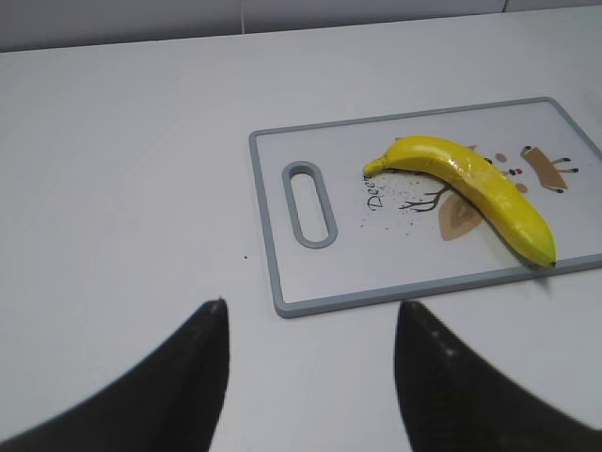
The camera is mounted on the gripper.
Quick one: lateral offset from the jaws to the cutting board near (x=402, y=239)? Roughly is fine.
right: 8 centimetres

By how much should the gripper move forward to bring its tips level with the cutting board near (x=402, y=239)? Roughly is fine.
approximately 27 centimetres

